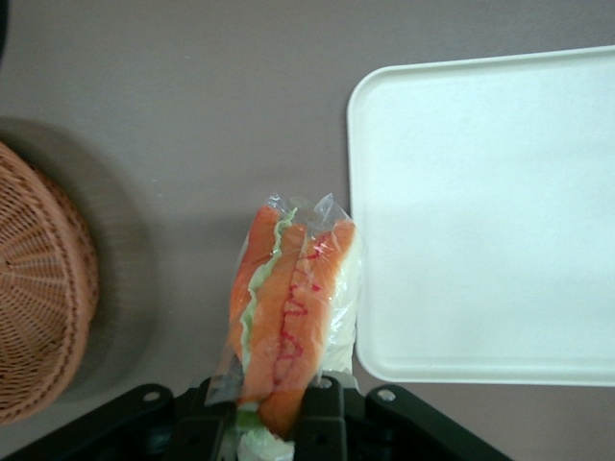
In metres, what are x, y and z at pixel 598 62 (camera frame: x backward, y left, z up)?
(-0.274, -0.213, 0.128)

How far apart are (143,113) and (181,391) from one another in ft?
0.893

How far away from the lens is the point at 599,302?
0.308 meters

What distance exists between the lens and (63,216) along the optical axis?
295 mm

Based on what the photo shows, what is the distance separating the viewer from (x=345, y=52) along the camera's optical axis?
0.297 m

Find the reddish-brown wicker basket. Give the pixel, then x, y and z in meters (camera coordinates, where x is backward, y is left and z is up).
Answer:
[38,288], at (-0.356, 0.261, -0.051)

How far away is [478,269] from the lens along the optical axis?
0.315m

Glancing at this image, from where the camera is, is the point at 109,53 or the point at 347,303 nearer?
the point at 347,303

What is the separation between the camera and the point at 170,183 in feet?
1.106

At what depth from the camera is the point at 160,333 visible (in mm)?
369

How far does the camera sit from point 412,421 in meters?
0.097

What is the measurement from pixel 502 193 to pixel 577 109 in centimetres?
8.1

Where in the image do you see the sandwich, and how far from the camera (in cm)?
[292,308], 12.7 cm

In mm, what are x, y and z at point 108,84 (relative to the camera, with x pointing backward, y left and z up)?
(-326, 178, 133)

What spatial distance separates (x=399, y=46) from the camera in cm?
29.1

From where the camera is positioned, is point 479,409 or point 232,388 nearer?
point 232,388

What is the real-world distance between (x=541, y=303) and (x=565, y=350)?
0.048 m

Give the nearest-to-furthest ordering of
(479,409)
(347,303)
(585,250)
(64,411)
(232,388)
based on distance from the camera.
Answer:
(232,388)
(347,303)
(585,250)
(479,409)
(64,411)

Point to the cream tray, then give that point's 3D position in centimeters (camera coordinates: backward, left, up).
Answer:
(479, 211), at (-30.5, -14.0, 2.0)

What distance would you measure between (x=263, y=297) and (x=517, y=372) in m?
0.293
